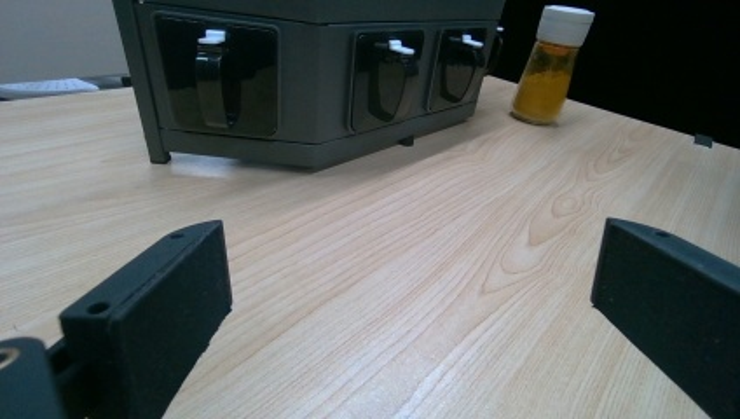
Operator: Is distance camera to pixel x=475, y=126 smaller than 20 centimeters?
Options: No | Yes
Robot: No
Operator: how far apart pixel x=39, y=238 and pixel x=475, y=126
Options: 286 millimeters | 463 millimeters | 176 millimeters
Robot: 463 millimeters
